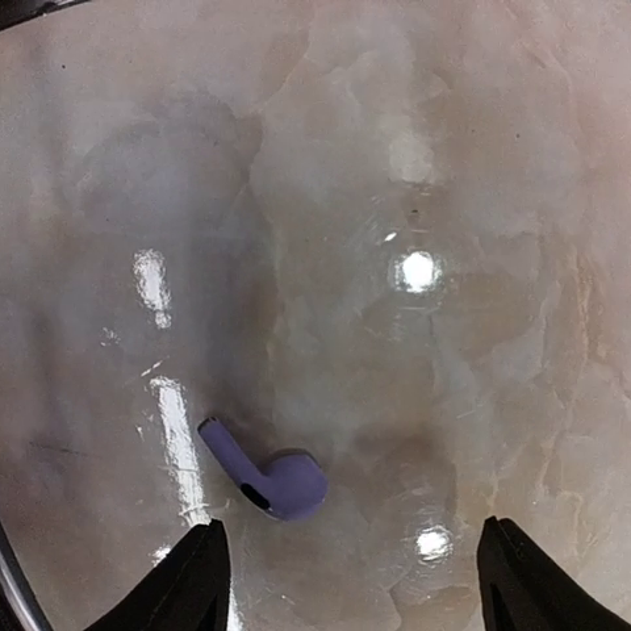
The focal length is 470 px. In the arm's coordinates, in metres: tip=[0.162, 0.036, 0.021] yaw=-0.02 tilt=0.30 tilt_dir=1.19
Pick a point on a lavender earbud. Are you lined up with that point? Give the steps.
Lavender earbud: at (291, 485)
Going straight down, the gripper lands at: (344, 504)
Error right in the picture ≈ -0.013 m
Error up in the picture ≈ 0.009 m
Picture right, in the arm's axes = (cos(yaw), sin(yaw)) = (cos(-0.02), sin(-0.02)) = (1.000, -0.020)
Picture up, in the arm's axes = (-sin(yaw), cos(yaw)) = (0.020, 1.000)
Move = error right × picture right + error up × picture up = -0.013 × (1.000, -0.020) + 0.009 × (0.020, 1.000) = (-0.013, 0.009) m
New position = tip + move = (0.162, 0.036) + (-0.013, 0.009) = (0.149, 0.045) m
Distance to move = √((-0.013)² + 0.009²) = 0.016 m
Lined up (within 0.02 m)? 0.016 < 0.02, so yes
